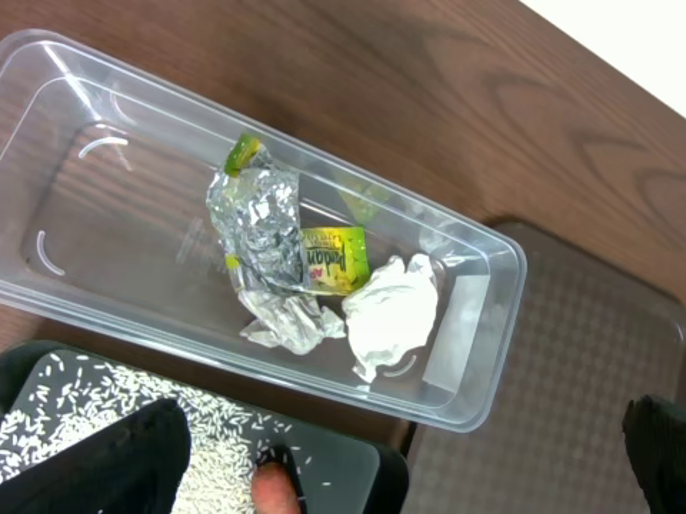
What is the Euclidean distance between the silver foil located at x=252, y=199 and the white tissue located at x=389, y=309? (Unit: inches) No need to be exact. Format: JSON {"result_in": 5}
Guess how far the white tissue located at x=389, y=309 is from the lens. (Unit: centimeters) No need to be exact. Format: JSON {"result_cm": 35}
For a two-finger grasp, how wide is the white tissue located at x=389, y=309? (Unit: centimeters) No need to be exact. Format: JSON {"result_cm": 6}
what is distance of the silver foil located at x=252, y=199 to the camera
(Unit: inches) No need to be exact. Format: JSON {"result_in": 11}
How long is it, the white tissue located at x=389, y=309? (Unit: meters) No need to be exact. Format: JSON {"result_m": 0.09}
